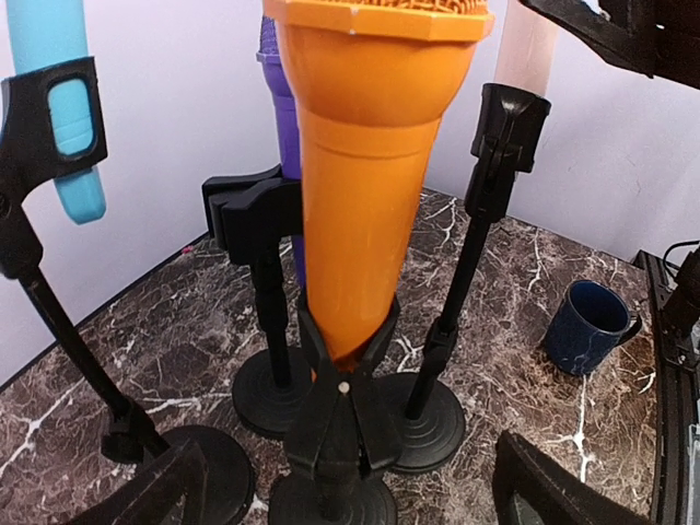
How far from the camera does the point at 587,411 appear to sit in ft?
1.118

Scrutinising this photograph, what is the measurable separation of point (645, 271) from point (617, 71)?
1.210 ft

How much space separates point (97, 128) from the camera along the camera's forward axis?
0.123 m

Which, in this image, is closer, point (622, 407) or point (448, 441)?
point (448, 441)

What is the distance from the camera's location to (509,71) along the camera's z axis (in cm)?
17.4

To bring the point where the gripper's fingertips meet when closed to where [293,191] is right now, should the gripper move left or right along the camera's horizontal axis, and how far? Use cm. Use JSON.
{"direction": "left", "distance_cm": 3.2}

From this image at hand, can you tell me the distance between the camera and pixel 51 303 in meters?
0.134

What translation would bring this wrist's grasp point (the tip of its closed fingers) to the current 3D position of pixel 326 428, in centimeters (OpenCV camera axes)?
(-0.7, 0.1, 2.5)

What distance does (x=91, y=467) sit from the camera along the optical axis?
0.911 ft

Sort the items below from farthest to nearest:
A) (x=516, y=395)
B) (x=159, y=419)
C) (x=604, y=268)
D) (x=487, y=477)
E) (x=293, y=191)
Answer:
(x=604, y=268)
(x=516, y=395)
(x=159, y=419)
(x=487, y=477)
(x=293, y=191)

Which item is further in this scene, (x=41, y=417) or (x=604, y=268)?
(x=604, y=268)

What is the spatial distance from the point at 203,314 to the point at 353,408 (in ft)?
1.227

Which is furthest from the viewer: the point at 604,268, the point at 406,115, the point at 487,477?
the point at 604,268

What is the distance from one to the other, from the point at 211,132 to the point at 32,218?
1.010ft

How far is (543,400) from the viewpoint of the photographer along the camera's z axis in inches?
14.11

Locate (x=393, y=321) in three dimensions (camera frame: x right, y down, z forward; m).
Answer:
(0.021, 0.023, 0.149)

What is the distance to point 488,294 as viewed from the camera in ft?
1.624

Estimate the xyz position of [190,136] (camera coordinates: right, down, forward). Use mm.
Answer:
(-228, -194, 518)

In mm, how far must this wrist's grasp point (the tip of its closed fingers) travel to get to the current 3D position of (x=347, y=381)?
40

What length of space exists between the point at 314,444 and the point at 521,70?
8.04 inches

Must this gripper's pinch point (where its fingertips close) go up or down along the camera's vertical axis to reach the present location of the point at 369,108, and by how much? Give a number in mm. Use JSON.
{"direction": "up", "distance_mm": 85}

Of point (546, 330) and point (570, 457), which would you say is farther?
point (546, 330)

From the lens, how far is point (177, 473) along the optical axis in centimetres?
7.6

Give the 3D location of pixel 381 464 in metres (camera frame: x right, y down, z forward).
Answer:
(0.013, 0.065, 0.109)

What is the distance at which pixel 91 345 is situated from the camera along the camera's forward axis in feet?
1.307

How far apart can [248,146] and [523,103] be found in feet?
1.804

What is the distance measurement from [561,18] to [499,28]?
0.628 metres
